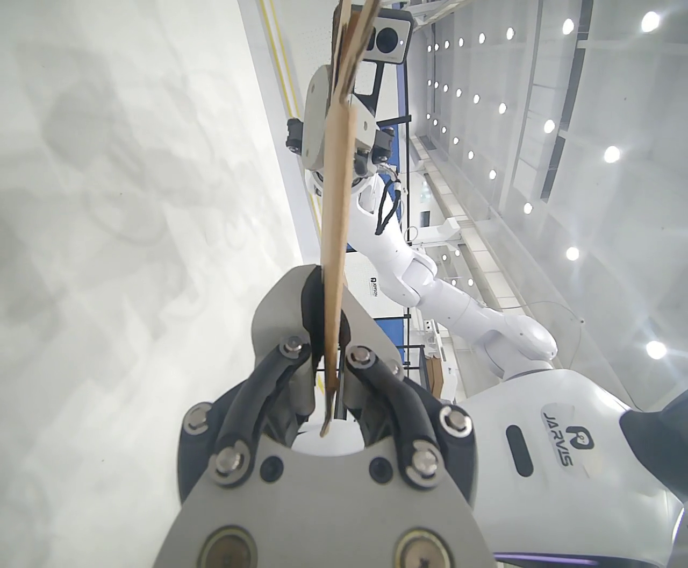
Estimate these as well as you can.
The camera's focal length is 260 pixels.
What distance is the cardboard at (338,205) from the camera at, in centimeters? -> 7.5 centimeters
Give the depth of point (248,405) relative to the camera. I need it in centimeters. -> 7.0 centimeters
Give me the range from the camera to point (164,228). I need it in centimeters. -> 25.5 centimeters
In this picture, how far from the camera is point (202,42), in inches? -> 12.5 inches
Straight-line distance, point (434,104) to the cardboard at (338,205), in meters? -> 8.517 meters
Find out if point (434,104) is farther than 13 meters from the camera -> no
